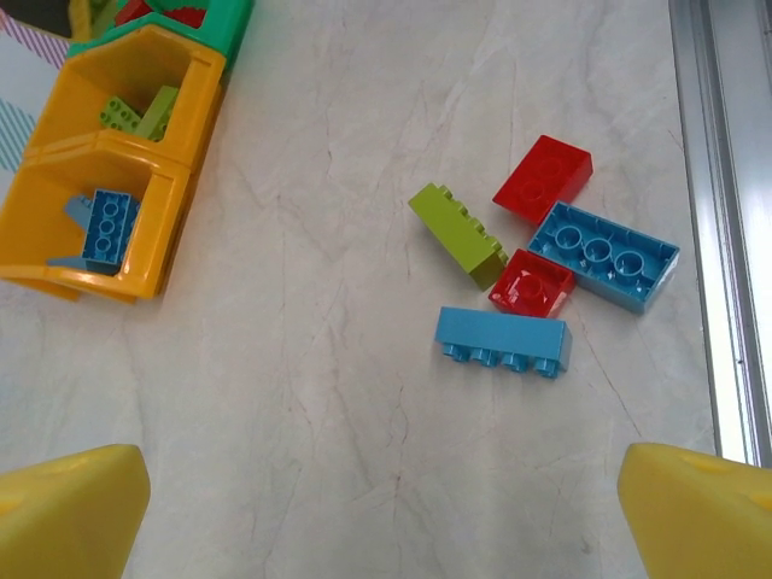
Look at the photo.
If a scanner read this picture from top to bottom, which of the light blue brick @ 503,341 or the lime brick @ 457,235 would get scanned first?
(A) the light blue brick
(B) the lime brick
B

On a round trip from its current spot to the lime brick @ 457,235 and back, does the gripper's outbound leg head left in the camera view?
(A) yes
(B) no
B

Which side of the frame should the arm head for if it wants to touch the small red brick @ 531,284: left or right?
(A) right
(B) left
A

